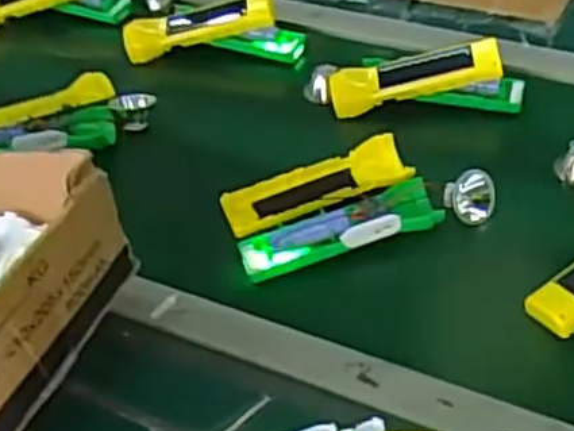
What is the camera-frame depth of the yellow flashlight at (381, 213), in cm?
73.5
